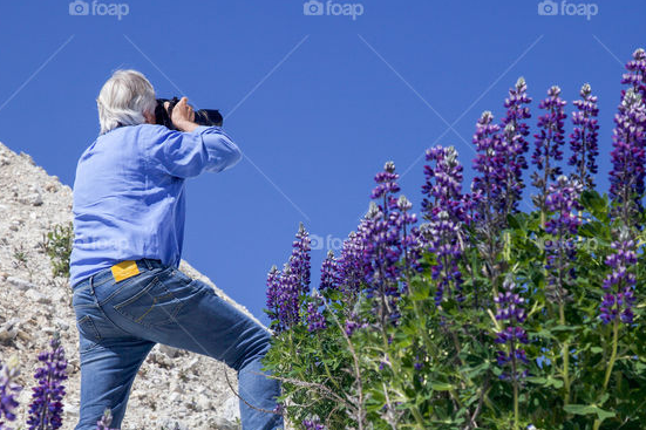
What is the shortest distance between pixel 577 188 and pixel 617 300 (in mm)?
692

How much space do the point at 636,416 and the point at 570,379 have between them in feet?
1.22

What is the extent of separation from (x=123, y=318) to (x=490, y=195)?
10.0 feet

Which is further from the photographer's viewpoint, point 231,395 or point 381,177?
point 231,395

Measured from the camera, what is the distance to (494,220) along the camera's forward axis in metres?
4.22

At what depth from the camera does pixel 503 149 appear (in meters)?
4.30

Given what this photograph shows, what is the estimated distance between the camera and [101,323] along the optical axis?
6291 mm

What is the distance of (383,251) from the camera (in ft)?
14.3

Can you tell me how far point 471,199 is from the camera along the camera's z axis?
14.2 feet

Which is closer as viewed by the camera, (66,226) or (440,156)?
(440,156)

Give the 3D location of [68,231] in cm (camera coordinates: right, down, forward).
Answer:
(-416, 27, 1408)

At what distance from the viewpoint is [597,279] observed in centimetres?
400

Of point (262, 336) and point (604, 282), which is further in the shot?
point (262, 336)

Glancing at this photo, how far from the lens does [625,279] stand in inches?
145

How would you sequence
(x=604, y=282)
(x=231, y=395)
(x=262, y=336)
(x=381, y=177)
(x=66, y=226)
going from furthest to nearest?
(x=66, y=226), (x=231, y=395), (x=262, y=336), (x=381, y=177), (x=604, y=282)

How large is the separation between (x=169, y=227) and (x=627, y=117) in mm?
3360

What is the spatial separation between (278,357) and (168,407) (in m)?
4.82

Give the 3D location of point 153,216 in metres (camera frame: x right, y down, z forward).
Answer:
(-1.25, 0.01, 6.37)

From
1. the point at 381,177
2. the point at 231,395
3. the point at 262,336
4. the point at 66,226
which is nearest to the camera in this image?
the point at 381,177

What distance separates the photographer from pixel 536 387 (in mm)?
3916

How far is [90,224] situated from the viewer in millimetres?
6530

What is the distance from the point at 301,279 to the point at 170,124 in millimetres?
1714

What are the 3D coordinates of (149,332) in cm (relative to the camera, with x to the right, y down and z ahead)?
(-126, 85, 621)
